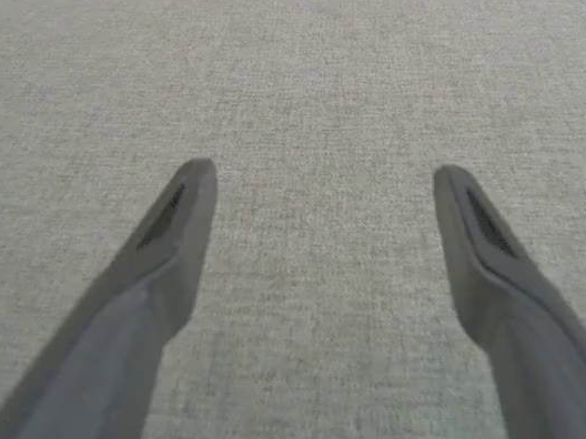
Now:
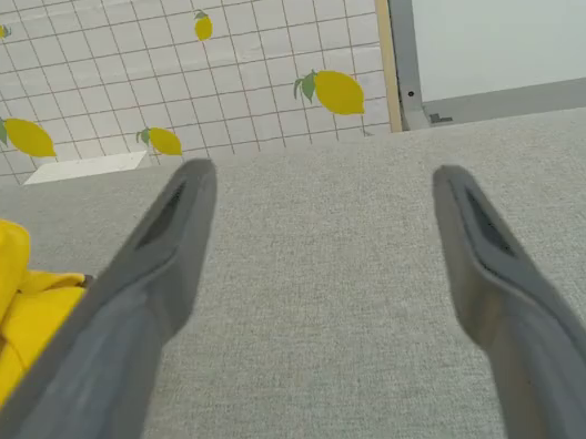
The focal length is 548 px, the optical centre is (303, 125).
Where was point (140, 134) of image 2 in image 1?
out of view
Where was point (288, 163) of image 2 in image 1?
out of view
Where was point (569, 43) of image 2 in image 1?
out of view
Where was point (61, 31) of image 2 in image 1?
out of view
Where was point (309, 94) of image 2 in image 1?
out of view
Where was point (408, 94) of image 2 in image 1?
out of view
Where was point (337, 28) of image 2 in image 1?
out of view
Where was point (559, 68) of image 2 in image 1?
out of view
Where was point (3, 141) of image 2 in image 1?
out of view
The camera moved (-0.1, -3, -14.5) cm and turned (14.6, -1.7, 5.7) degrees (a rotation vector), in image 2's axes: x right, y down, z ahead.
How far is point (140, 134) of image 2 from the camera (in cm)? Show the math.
In image 1: out of view, so can't triangulate
Depth by eye ≈ 101.2 cm
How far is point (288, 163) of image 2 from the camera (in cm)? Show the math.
In image 1: out of view, so can't triangulate
Depth by eye ≈ 42.7 cm
